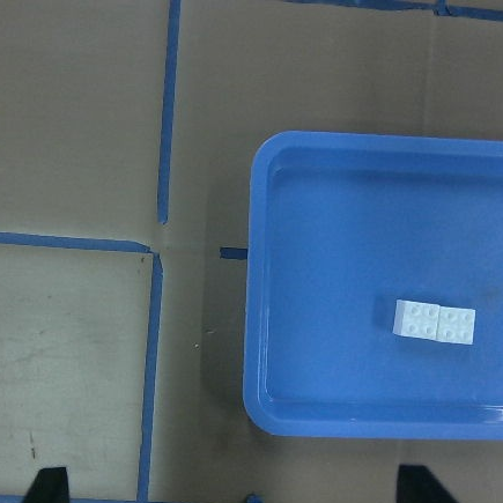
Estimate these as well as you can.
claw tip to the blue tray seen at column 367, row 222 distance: 0.392 m
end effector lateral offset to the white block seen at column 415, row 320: right by 0.187 m
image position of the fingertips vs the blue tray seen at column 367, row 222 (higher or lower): lower
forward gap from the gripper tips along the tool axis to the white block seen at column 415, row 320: 0.329 m
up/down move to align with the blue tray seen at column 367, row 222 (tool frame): up by 0.072 m
